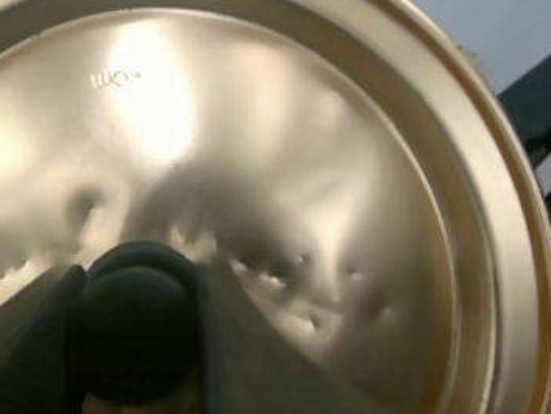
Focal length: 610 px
### Range to the shiny gold metal lid at (166, 111), in m?
0.139m

### Please tell me the depth of the spot at (334, 97) as seen from the camera. Report lengths in m.
0.142m

### Which is closer to the camera if you compare the spot at (426, 289) and the spot at (469, 44)?
The spot at (426, 289)

### How far is the spot at (423, 208) from where the picture was taken, in m?
0.145m

### Give the 3D distance separating the shiny gold metal lid at (166, 111) and the spot at (423, 208). Report lengths in m.
0.064m

